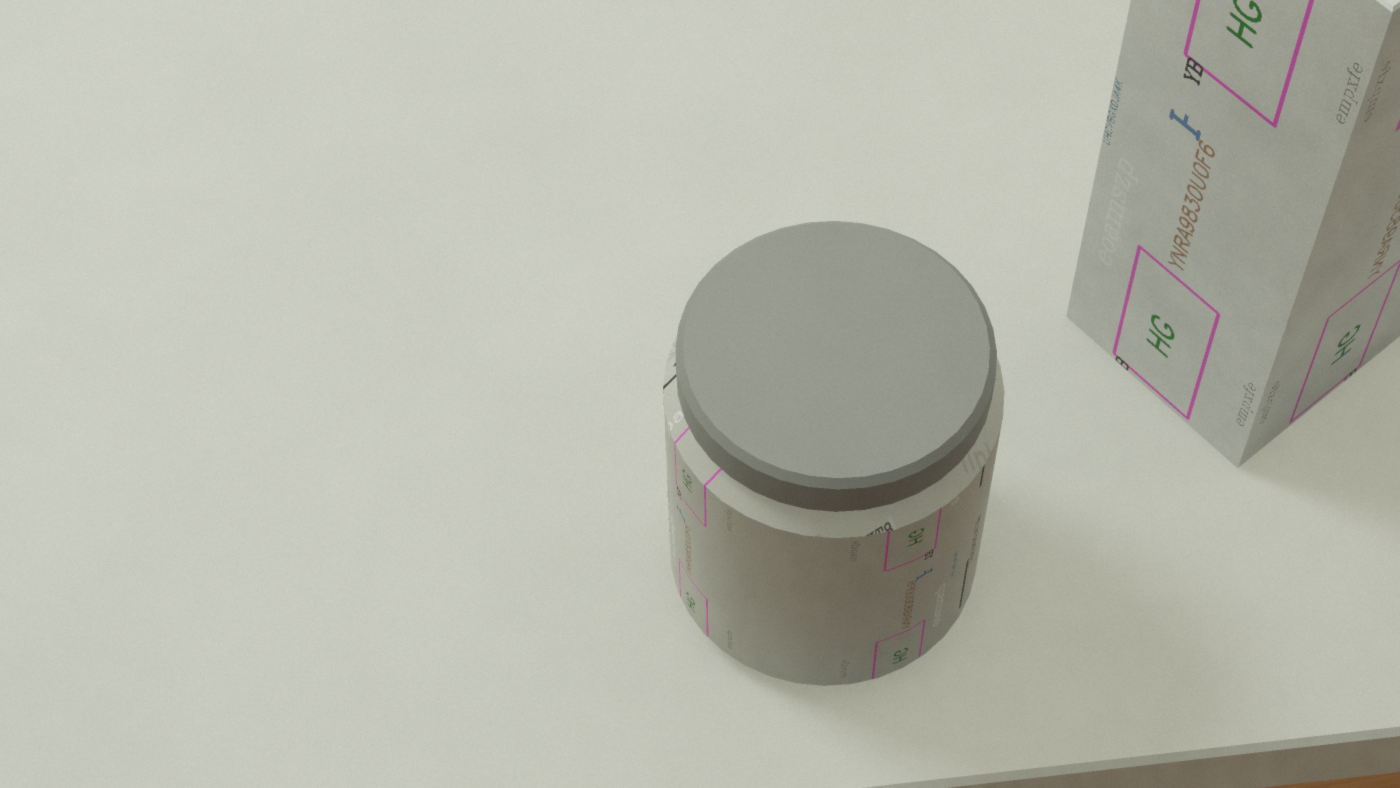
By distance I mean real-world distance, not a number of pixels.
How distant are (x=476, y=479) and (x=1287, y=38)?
271mm

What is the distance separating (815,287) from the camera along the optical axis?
0.628 metres

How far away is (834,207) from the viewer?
778mm

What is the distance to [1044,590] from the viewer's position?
70.4 cm

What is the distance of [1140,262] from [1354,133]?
0.116 metres

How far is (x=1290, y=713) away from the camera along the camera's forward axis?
68.3cm

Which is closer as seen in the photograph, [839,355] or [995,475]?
[839,355]

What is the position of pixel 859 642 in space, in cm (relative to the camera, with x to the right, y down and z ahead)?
(4.3, 6.7, 66.1)

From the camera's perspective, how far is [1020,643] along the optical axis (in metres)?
0.695

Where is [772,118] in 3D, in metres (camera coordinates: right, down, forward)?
(0.024, -0.089, 0.798)

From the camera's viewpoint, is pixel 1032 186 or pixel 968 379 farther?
pixel 1032 186

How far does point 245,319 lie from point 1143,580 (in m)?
0.283

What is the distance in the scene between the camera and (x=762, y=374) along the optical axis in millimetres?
614

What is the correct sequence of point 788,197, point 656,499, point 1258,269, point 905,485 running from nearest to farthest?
point 905,485 → point 1258,269 → point 656,499 → point 788,197

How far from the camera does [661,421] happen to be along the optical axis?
73.6 cm

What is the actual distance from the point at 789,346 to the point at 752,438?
29mm

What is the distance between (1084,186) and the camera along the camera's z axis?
0.782 metres
